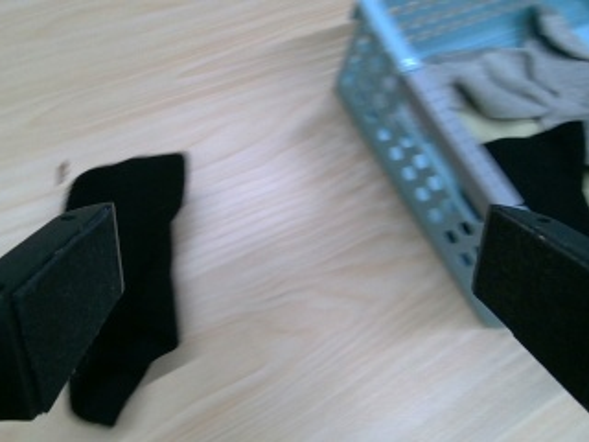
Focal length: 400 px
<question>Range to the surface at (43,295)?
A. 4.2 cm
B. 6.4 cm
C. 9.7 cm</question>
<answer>B</answer>
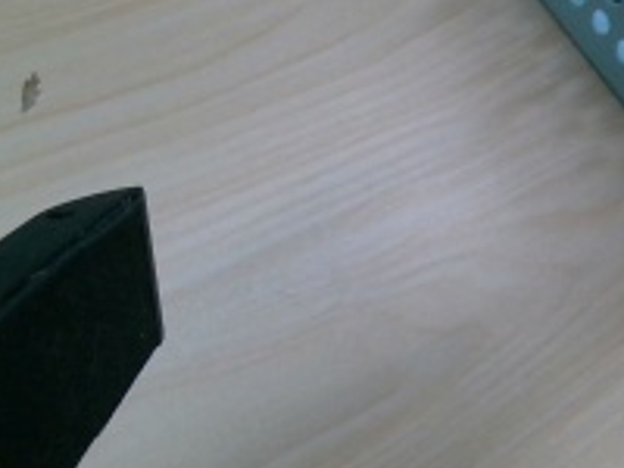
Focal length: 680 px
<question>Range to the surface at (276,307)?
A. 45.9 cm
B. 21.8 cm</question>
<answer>B</answer>
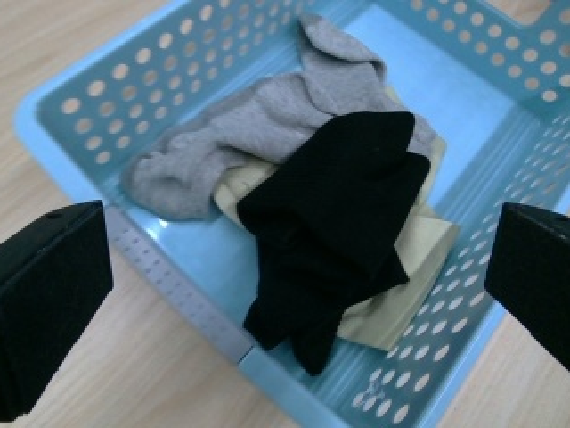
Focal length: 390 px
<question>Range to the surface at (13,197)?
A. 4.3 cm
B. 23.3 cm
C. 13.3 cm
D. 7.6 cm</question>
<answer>B</answer>
